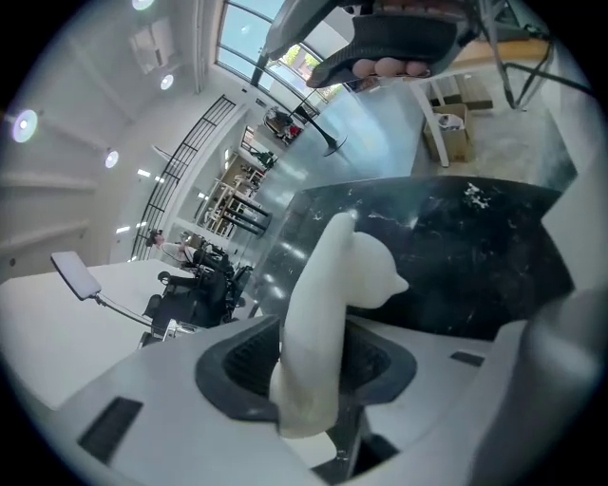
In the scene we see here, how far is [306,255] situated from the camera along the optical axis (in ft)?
0.81

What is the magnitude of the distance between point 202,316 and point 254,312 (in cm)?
136.4

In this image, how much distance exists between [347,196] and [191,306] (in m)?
1.92

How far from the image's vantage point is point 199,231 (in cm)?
454.0

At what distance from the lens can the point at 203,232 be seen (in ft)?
15.13

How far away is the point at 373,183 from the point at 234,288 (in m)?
2.30

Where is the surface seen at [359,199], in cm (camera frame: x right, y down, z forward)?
(7.9, -6.6, 20.0)

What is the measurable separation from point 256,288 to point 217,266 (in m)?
1.68

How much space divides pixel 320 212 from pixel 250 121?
21.681 feet

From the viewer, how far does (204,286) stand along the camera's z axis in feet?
5.22

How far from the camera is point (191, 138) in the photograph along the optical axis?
3.66 m

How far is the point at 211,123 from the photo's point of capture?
3725mm

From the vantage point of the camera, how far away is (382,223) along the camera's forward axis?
0.16m

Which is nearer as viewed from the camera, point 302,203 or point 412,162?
point 302,203

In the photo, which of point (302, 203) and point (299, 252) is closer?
point (299, 252)

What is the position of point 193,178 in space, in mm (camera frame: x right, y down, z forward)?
(-3975, -2306, 4019)

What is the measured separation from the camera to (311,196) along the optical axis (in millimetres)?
325

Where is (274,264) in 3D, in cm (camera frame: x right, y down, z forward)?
(-7.6, 4.7, 33.0)

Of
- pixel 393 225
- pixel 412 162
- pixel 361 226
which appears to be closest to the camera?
pixel 393 225

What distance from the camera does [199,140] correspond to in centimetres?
383.6

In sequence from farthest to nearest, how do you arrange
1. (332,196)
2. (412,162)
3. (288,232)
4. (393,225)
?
(412,162) → (288,232) → (332,196) → (393,225)

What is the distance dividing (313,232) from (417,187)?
0.576 ft

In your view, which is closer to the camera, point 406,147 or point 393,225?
point 393,225
